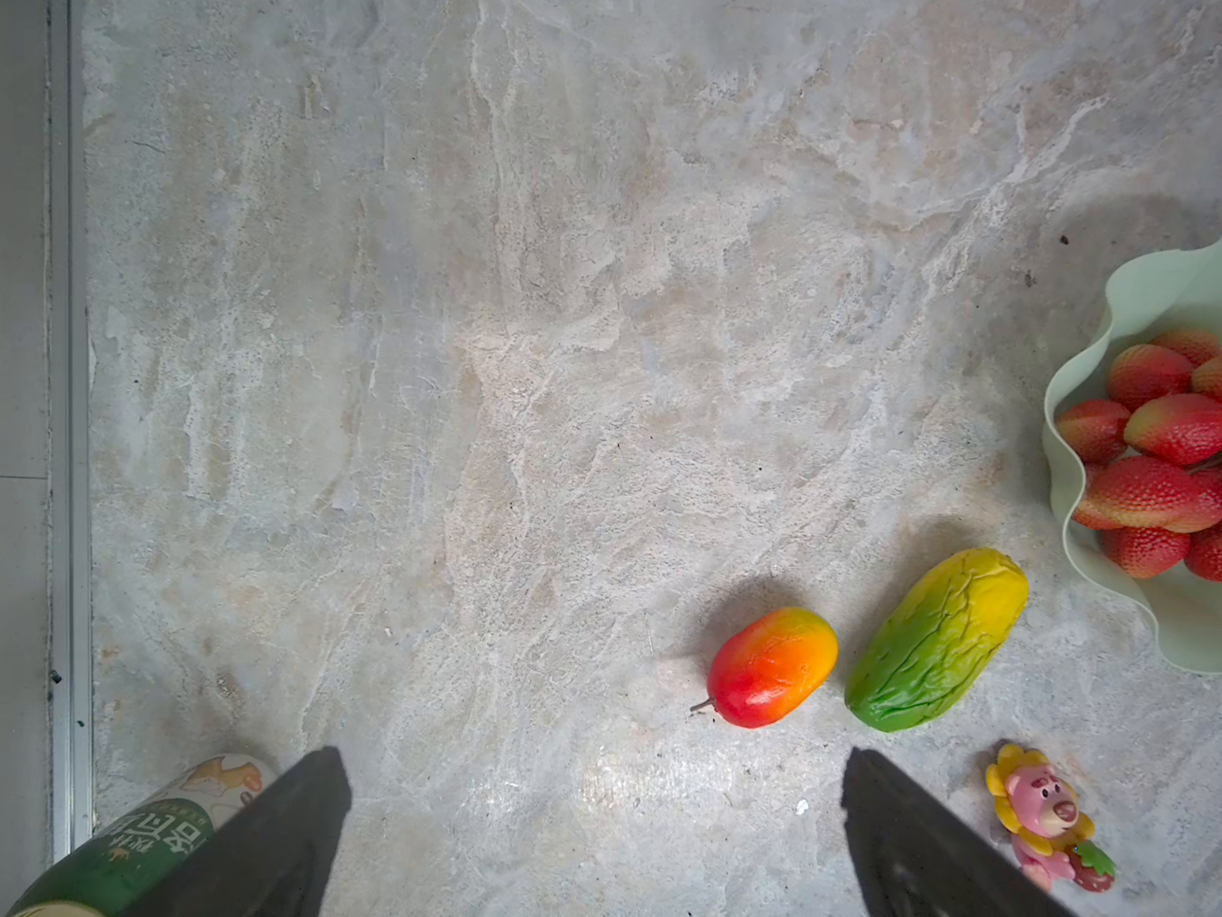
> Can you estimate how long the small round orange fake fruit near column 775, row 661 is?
7.8 centimeters
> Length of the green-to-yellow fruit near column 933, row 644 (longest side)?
11.8 centimeters
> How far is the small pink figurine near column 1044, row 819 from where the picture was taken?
31.3 centimeters
